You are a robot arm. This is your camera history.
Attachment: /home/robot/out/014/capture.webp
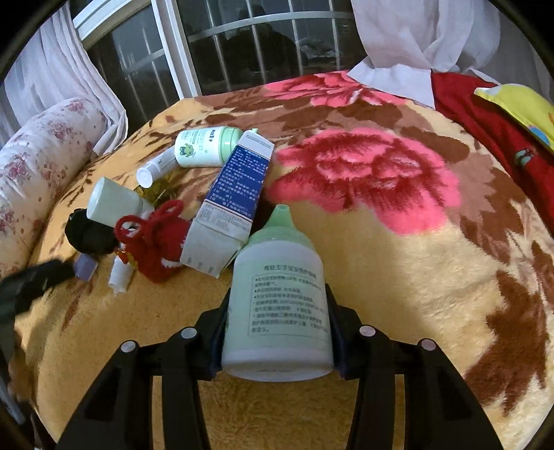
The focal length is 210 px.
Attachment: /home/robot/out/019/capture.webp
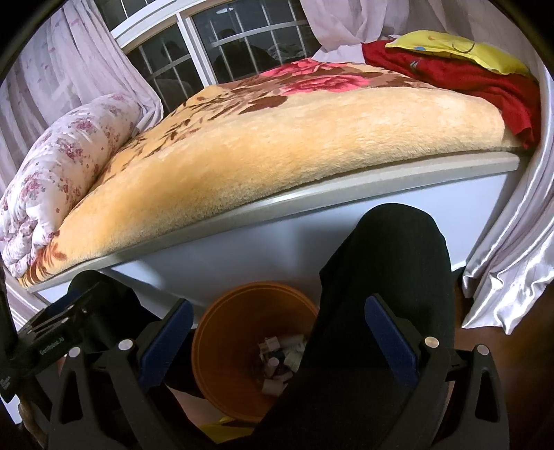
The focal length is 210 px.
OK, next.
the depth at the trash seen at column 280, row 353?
Its depth is about 470 mm.
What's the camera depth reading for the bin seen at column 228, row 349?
Maybe 401 mm.
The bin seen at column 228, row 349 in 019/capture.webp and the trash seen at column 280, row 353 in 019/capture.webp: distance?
roughly 138 mm
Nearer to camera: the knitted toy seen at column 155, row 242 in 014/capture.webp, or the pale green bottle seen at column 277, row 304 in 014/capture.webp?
Going with the pale green bottle.
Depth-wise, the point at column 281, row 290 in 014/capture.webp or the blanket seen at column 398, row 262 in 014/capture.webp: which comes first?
Closer: the point at column 281, row 290 in 014/capture.webp
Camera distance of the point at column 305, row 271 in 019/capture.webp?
Roughly 354 mm from the viewpoint.
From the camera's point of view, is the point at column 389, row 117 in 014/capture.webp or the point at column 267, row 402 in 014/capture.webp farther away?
The point at column 389, row 117 in 014/capture.webp is more distant.
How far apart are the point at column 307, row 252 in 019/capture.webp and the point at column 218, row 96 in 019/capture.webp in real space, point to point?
roughly 590 mm
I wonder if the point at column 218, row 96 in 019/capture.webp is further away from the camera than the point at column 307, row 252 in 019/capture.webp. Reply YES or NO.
YES
